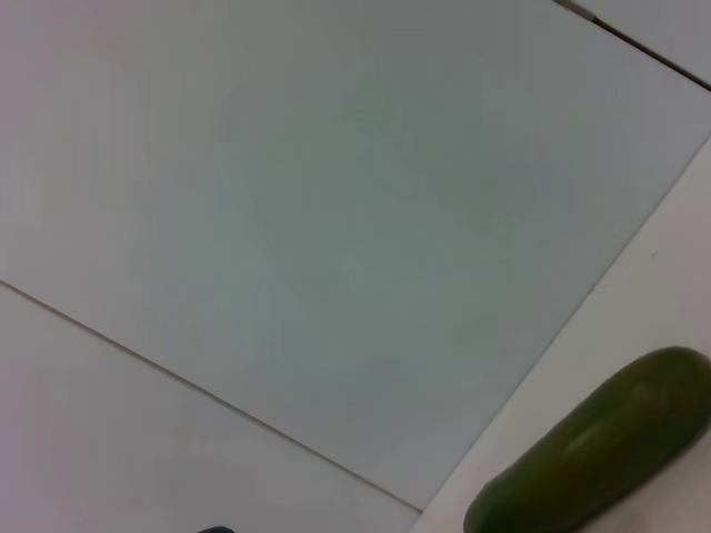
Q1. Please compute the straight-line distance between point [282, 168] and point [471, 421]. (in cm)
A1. 24.8 centimeters

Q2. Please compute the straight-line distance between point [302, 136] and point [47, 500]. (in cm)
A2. 41.8 centimeters

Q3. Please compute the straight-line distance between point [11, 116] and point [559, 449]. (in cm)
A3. 43.6 centimeters

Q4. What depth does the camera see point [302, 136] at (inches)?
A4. 18.7 inches

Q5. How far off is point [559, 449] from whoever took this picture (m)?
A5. 0.331 meters

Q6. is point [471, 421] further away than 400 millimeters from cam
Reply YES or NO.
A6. YES

